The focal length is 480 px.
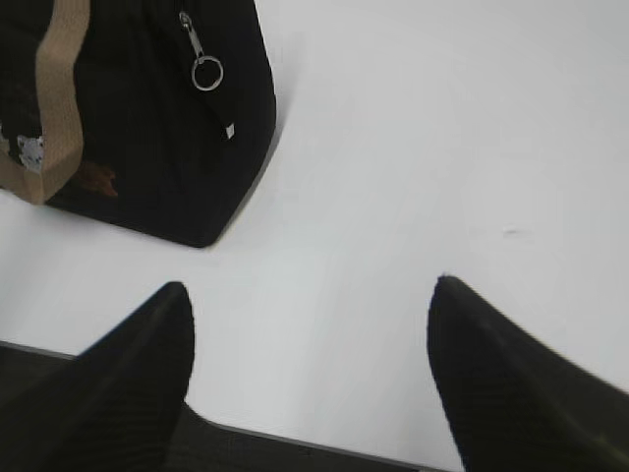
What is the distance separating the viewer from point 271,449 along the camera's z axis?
32.8 cm

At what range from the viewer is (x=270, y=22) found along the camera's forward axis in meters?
0.556

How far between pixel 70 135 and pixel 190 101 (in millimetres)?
85

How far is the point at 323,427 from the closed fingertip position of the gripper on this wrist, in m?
0.231

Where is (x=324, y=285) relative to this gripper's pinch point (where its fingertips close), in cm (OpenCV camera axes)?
(0.8, 2.8, 25.7)

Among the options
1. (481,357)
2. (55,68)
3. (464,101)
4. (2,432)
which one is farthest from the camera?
(464,101)

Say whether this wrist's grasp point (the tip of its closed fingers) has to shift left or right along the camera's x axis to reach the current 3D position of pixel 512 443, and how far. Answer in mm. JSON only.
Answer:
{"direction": "right", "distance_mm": 32}

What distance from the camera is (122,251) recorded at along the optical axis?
40.0cm

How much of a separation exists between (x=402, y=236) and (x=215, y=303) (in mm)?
160

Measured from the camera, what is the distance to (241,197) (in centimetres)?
41.3

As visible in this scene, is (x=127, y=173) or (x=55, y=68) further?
(x=127, y=173)

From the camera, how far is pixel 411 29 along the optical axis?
54.3 cm

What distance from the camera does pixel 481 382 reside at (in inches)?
3.56

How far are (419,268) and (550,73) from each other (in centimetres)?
27.3

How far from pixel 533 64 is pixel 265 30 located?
0.954 feet

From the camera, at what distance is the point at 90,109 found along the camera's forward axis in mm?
321

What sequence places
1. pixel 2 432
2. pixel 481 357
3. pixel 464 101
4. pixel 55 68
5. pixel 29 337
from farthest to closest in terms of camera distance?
pixel 464 101 → pixel 29 337 → pixel 55 68 → pixel 481 357 → pixel 2 432

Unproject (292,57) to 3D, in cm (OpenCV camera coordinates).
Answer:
(-2.6, -17.4, 52.3)

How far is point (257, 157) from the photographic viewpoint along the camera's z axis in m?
0.423

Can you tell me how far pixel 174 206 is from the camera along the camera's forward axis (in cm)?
37.3

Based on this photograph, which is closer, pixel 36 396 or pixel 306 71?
pixel 36 396

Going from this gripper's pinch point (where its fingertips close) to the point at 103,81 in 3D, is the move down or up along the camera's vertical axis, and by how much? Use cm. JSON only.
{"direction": "up", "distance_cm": 11.1}

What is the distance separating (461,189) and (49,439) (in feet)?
1.316

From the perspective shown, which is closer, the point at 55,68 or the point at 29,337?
the point at 55,68

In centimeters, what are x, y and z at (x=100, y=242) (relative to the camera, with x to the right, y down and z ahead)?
(-18.0, 2.0, 40.5)

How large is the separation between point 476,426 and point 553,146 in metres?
0.415

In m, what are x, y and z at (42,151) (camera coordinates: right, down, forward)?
(-0.193, -0.047, 0.342)
